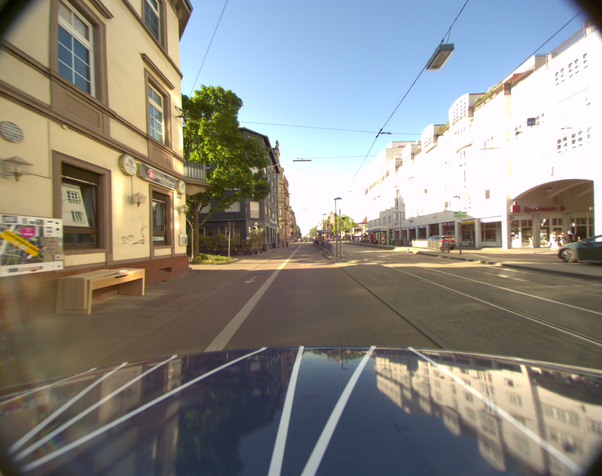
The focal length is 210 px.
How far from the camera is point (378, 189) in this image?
55.5 m

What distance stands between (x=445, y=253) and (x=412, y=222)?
2352 cm

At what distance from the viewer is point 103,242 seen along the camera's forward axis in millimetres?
5576

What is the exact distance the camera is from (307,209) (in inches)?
1909

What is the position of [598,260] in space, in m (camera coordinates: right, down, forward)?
(13.38, 0.93, 9.55)

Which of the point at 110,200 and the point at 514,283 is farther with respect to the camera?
the point at 514,283

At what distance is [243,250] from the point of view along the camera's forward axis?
23128 millimetres

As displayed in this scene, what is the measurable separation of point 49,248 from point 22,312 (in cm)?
122

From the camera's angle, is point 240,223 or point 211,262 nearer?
point 211,262

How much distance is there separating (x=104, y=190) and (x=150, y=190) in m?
1.75

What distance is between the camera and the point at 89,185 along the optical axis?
5.36 metres

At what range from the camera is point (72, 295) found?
4.24 m

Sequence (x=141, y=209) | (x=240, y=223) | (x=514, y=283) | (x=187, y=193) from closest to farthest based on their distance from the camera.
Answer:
(x=141, y=209)
(x=514, y=283)
(x=187, y=193)
(x=240, y=223)

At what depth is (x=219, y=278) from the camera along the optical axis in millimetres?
9364

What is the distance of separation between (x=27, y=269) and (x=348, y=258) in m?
15.1

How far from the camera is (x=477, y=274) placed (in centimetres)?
931

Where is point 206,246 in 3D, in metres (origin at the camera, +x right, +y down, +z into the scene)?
(-10.20, 0.64, 22.59)

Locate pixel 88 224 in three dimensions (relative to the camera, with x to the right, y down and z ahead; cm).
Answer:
(-564, -42, 558)

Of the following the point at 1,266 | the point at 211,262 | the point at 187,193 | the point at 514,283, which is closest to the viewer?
the point at 1,266

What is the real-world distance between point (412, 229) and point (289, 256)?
3409 cm

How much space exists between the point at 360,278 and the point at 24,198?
359 inches

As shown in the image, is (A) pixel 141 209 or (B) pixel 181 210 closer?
(A) pixel 141 209

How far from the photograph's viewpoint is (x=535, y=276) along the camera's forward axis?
8586mm
